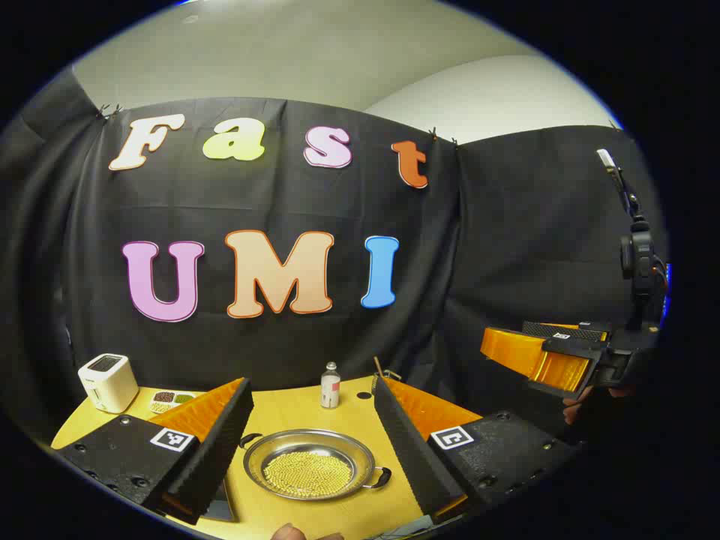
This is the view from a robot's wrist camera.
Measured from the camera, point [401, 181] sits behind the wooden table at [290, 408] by 9.8 in.
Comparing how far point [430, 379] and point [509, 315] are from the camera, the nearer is point [509, 315].
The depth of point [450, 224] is 36.9 in.
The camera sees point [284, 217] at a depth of 28.2 in.
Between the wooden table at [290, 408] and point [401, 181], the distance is 38.7 in.
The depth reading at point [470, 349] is 32.9 in.
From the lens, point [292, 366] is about 29.1 in away.
